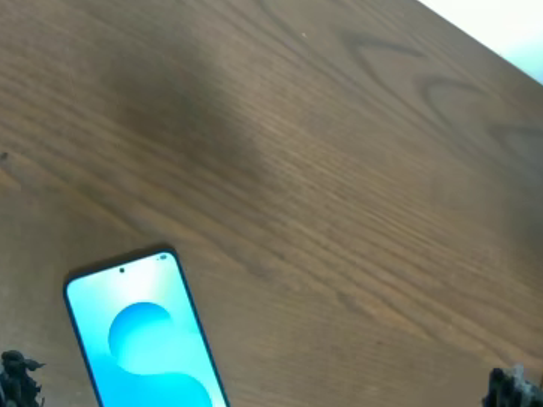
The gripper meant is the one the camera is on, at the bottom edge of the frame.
Compute the lateral displacement of the phone located at (145, 350) from the center of the fingertips. No need to be exact.
7cm left

How far from the camera would you say the phone located at (145, 350) is? No need to be exact.
roughly 30cm

